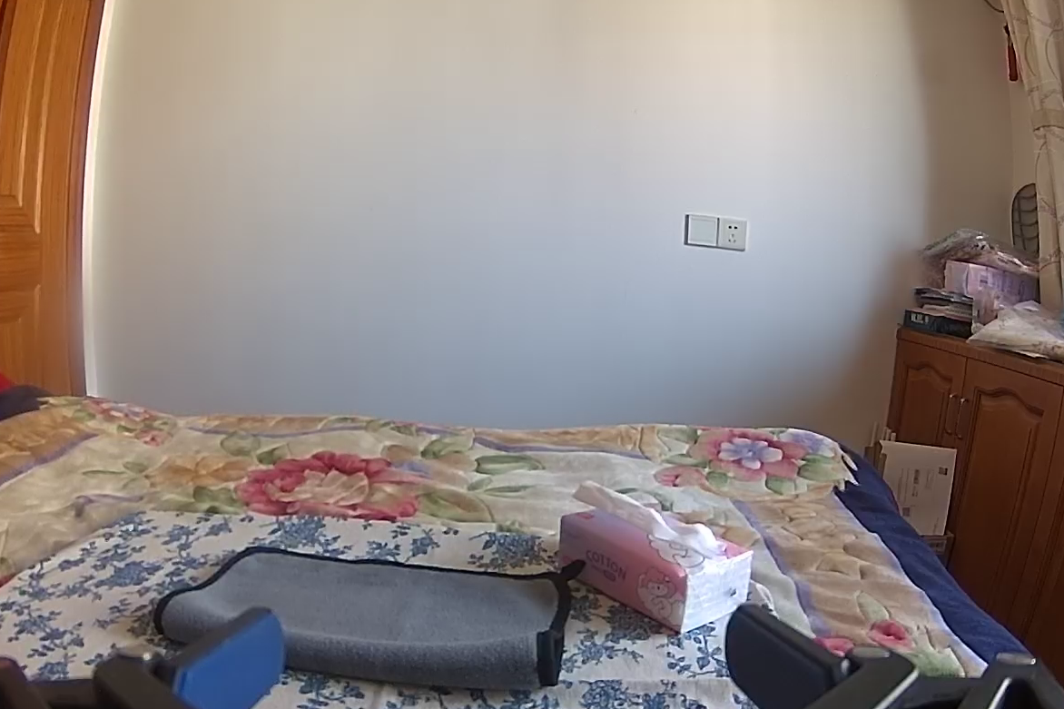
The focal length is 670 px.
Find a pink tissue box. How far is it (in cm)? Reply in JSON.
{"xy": [667, 581], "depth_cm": 48.8}
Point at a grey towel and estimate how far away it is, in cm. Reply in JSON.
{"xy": [385, 622], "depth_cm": 47.2}
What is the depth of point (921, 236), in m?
1.56
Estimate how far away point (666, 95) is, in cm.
153.7
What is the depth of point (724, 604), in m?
0.51
